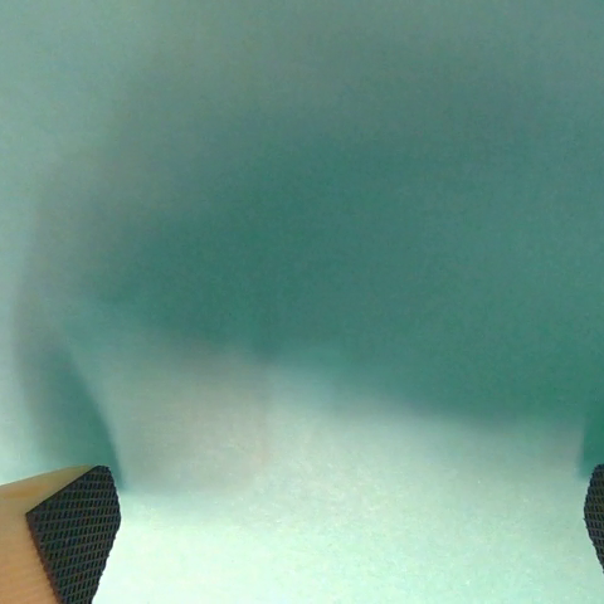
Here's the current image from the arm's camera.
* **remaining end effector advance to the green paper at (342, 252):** 0.8 cm
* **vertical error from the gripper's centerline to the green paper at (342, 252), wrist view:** 4.4 cm up
